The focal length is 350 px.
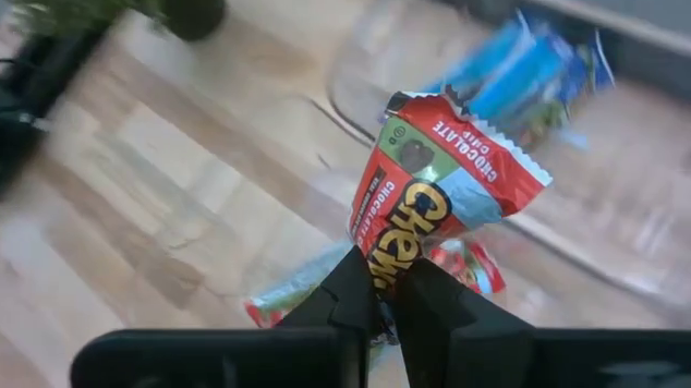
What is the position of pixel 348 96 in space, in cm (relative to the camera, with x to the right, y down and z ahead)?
(0.2, -8.7, 31.7)

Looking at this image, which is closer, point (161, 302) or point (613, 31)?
point (613, 31)

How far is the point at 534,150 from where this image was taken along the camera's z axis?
0.268 meters

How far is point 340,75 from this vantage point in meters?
0.324

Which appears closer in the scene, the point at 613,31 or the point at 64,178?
the point at 613,31

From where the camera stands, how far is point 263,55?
1.148 ft

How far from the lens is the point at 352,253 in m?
0.095

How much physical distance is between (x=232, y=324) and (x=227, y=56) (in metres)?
0.260

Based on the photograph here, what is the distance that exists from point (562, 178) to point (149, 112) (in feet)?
1.278

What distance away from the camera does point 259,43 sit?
1.161 ft

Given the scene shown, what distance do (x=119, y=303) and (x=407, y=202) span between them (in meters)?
0.348

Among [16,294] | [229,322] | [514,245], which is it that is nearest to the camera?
[514,245]

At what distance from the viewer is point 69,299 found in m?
0.341

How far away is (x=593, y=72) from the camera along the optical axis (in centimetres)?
25.5

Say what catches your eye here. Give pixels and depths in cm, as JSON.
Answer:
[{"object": "red-green bar", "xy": [438, 198], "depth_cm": 7.8}]

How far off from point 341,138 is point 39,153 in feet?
1.152

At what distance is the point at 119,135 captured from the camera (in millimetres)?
371

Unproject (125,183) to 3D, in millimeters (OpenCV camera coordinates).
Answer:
(-223, -10, 356)
